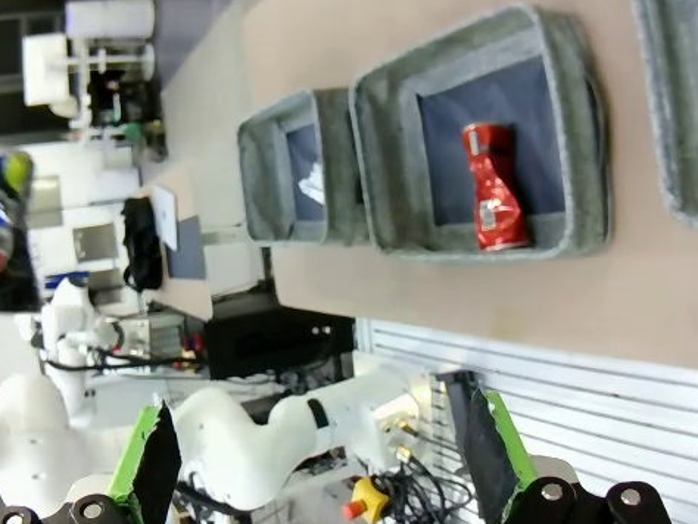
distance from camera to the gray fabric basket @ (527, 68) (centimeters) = 46.7
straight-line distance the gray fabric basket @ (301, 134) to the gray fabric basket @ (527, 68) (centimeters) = 48.0
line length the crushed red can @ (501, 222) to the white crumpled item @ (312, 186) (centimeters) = 39.1
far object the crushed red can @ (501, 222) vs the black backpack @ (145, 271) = black backpack
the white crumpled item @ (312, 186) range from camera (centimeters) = 83.5
